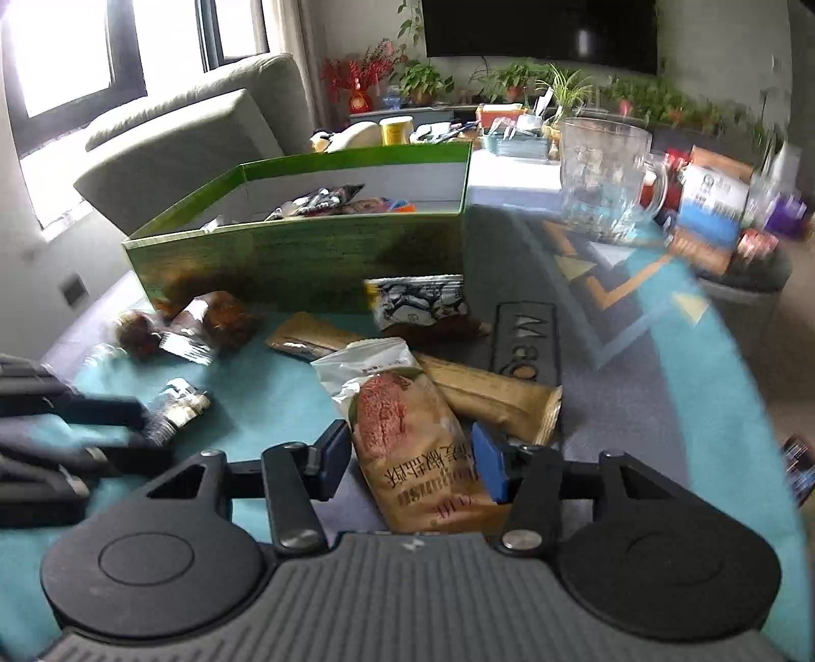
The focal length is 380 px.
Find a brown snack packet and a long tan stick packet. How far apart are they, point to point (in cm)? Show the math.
Brown snack packet: at (414, 453), depth ≈ 12.2 cm
Long tan stick packet: at (524, 410), depth ≈ 16.3 cm
Difference across the image ≈ 5.0 cm
Depth difference = 16.3 - 12.2 = 4.1 cm
Total distance = sqrt(difference across the image^2 + depth difference^2) = sqrt(5.0^2 + 4.1^2) = 6.5 cm
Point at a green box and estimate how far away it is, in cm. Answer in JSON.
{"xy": [312, 265], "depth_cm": 22.7}
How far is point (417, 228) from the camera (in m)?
0.20
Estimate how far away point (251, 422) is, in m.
0.18
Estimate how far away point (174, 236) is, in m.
0.23
